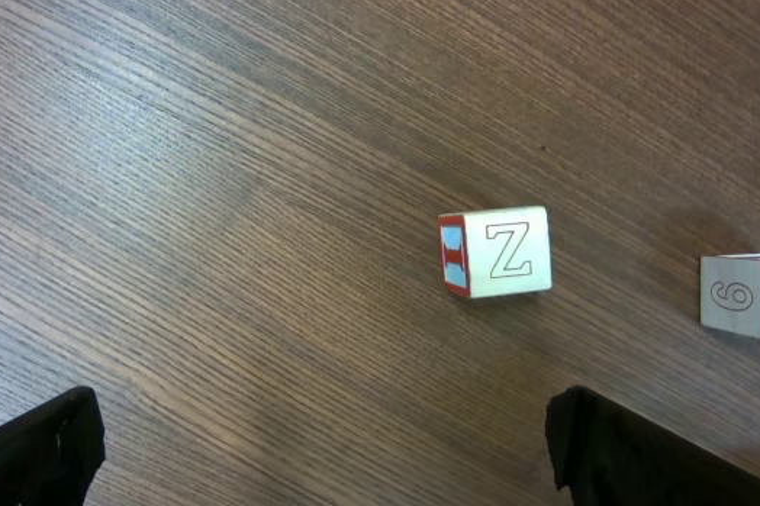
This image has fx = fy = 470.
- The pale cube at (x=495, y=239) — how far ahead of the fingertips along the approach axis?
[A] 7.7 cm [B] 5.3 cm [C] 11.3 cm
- A
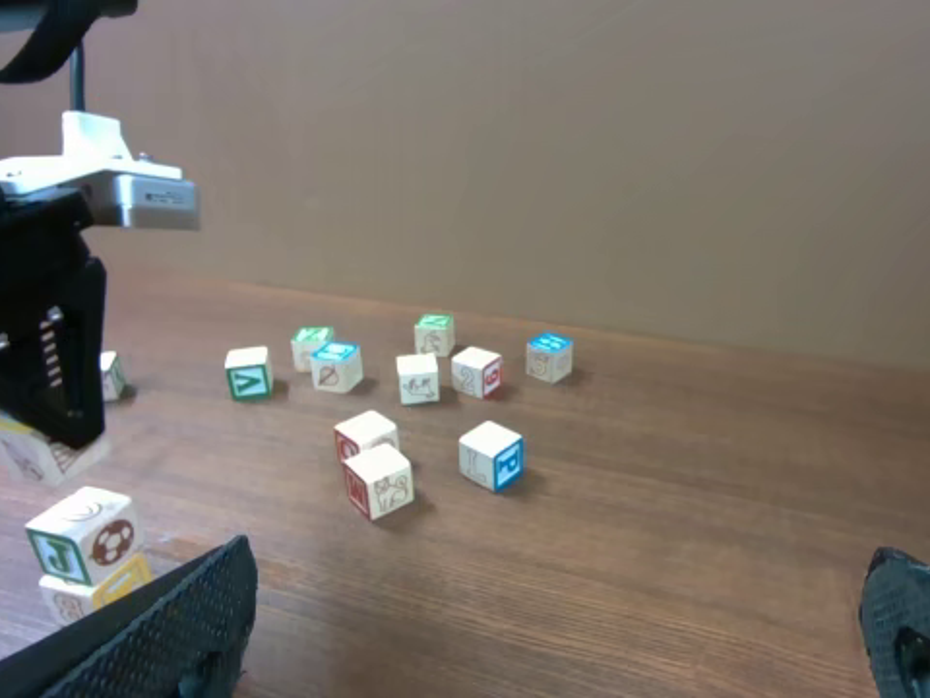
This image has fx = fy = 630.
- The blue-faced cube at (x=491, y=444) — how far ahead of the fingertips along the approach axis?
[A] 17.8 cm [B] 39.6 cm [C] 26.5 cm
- C
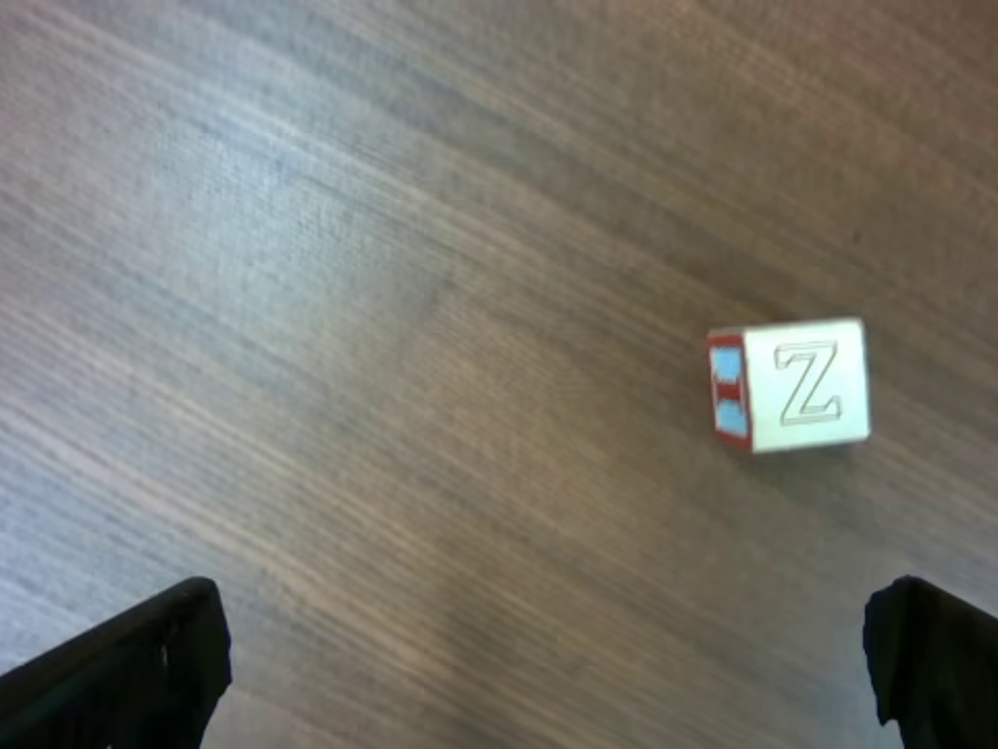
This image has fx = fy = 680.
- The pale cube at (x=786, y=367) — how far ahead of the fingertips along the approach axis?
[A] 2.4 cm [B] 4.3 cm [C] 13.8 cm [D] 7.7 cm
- D
